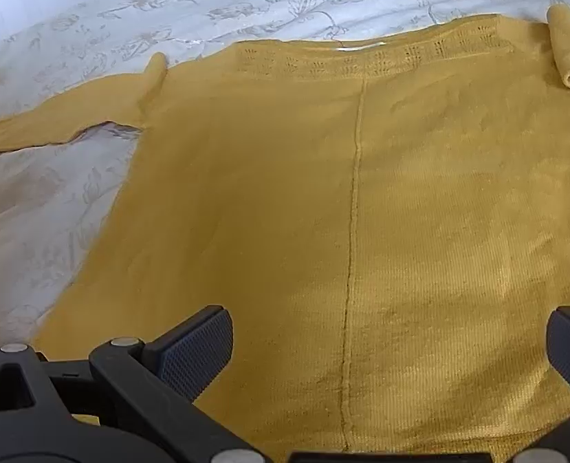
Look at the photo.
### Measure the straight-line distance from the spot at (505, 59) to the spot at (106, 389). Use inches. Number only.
18.3

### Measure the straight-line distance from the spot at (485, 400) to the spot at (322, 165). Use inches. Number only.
8.2

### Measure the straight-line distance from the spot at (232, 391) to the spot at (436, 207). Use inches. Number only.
6.5

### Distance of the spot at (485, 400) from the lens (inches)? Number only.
8.6

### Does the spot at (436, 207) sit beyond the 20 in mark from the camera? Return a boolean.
false

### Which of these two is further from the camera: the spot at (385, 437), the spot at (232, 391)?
spot at (232, 391)

